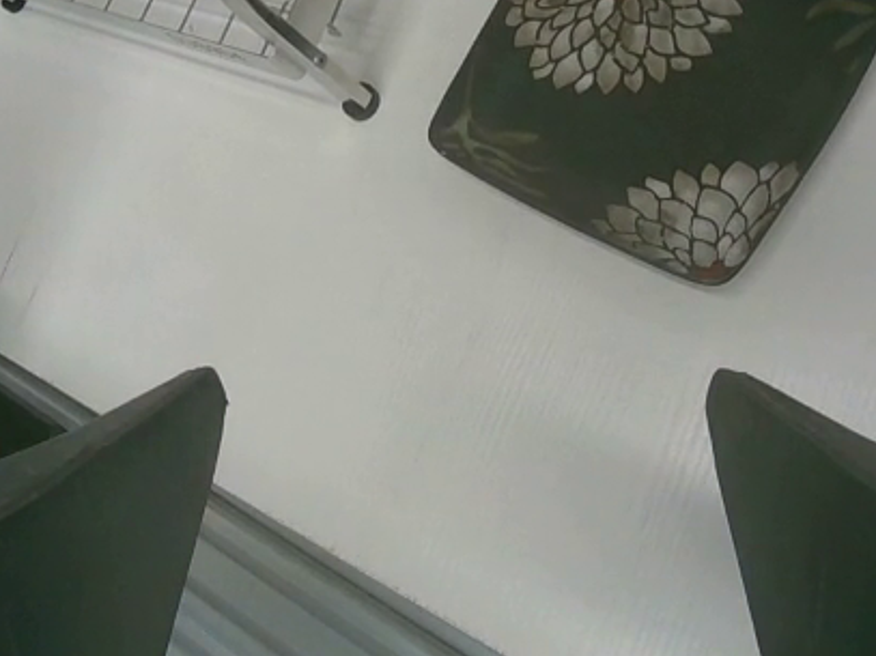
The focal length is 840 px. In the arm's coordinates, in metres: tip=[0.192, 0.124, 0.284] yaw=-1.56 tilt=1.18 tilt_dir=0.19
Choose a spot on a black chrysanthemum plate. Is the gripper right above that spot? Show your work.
Black chrysanthemum plate: at (674, 48)
Spot straight below the gripper: (697, 472)
Offset right in the picture ≈ 0.006 m (as if seen from straight overhead; perspective puts the point's pixel left of the landing spot)
Offset up in the picture ≈ 0.214 m
Picture right, in the arm's axes = (cos(yaw), sin(yaw)) = (cos(-1.56), sin(-1.56)) = (0.011, -1.000)
Picture up, in the arm's axes = (-sin(yaw), cos(yaw)) = (1.000, 0.011)
Move = offset right × picture right + offset up × picture up = 0.006 × (0.011, -1.000) + 0.214 × (1.000, 0.011) = (0.214, -0.004) m
New position = tip + move = (0.192, 0.124) + (0.214, -0.004) = (0.406, 0.120) m
Length of the move = √(0.214² + (-0.004)²) = 0.214 m
Lined up (within 0.02 m)? 0.214 ≥ 0.02, so no
